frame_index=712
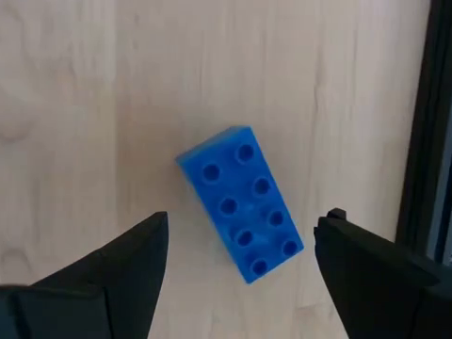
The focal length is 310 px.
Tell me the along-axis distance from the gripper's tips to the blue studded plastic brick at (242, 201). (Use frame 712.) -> 1.4 cm
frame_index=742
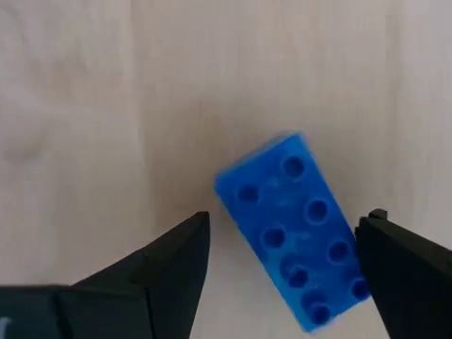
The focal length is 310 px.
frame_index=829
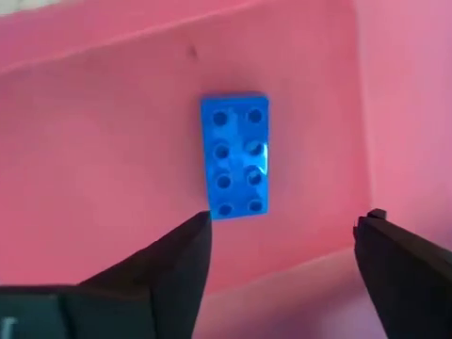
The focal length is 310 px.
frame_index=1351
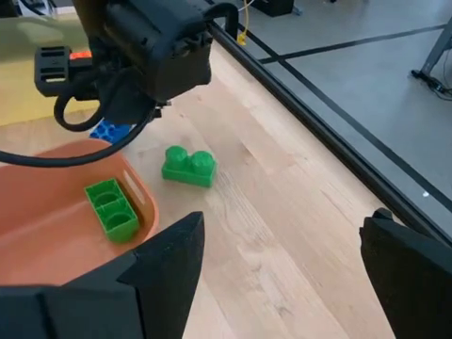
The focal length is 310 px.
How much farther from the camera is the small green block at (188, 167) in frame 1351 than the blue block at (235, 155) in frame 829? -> 22.2 cm
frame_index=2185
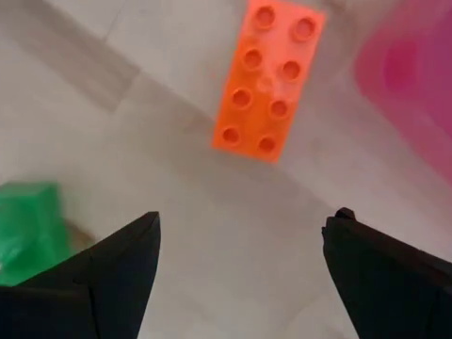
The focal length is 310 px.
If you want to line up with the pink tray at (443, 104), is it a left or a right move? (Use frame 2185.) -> right
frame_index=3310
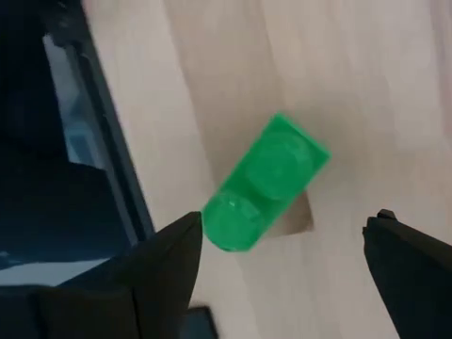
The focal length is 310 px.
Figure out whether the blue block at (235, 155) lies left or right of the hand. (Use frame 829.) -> left
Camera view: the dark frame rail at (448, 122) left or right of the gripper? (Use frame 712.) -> right
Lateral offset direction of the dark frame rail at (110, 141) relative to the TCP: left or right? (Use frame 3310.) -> left
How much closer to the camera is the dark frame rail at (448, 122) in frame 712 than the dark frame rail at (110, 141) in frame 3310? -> 2.6 cm
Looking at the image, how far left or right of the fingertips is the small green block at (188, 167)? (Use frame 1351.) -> 8.9 cm to the left
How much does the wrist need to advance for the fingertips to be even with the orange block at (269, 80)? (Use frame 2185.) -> 3.6 cm
